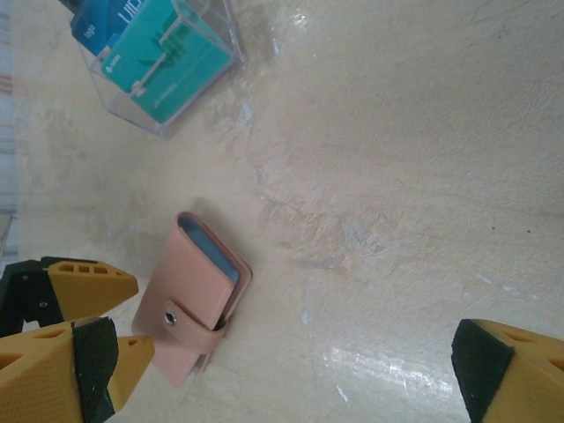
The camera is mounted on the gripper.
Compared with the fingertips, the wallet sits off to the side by 5.4 cm left.
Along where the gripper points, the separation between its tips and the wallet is 10.9 cm.
